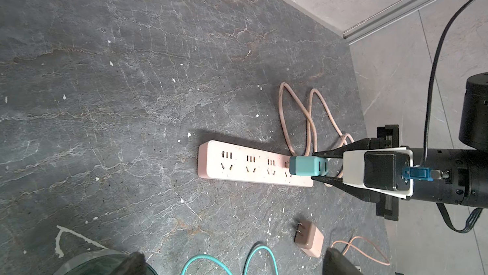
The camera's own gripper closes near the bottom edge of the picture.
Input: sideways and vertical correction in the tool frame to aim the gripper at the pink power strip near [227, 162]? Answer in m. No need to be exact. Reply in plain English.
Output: Aligning the claw with the pink power strip near [227, 162] in the tool frame takes 0.01 m to the left and 0.06 m down.
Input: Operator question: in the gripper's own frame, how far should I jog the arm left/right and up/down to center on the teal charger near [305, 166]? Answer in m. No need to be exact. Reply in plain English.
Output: To line the gripper up with the teal charger near [305, 166] in its own frame, it should move 0.10 m to the right and 0.09 m down.
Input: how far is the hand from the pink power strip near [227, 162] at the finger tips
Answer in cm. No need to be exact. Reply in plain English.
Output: The Euclidean distance from the gripper fingertips to the pink power strip near [227, 162] is 19 cm.
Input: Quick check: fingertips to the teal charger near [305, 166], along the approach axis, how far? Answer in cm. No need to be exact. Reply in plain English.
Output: The gripper's remaining advance to be level with the teal charger near [305, 166] is 21 cm.
